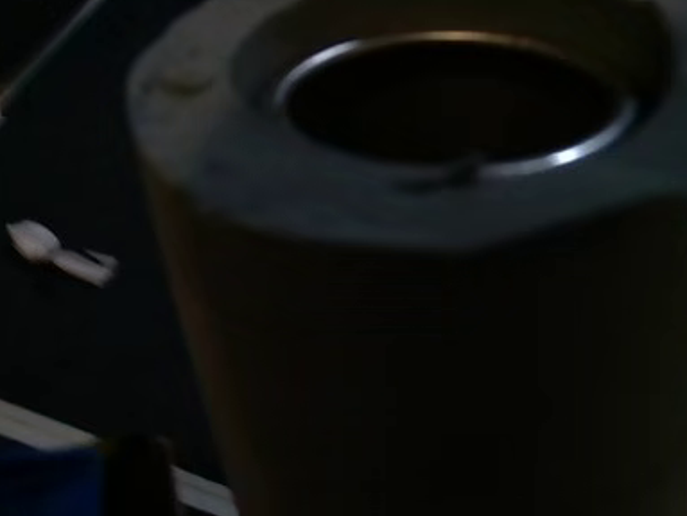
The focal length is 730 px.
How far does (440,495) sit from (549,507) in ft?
0.040

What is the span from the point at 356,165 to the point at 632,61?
0.037 metres

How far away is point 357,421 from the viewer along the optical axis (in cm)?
7.5

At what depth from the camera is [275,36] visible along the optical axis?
85 millimetres

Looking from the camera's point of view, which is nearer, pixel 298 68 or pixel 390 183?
pixel 390 183

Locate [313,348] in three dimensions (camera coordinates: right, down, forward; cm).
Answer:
(-0.3, 0.8, 7.0)

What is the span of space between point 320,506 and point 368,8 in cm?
6.0

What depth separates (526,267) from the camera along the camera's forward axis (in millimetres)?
63

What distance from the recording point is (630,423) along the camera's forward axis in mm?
76

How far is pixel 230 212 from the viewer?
6.4 centimetres

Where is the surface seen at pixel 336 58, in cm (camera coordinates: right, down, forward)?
(-0.1, -2.5, 9.1)

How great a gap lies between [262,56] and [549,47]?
0.035 metres

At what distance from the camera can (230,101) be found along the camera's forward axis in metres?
0.074

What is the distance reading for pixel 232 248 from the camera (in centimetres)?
6.6

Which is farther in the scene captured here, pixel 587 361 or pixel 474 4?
pixel 474 4

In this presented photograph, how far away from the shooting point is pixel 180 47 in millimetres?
81

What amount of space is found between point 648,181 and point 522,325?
16 millimetres

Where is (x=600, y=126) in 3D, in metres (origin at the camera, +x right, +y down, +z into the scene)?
(0.029, -0.015, 0.082)

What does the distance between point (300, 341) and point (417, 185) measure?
0.018 metres

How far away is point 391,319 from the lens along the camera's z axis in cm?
6.6
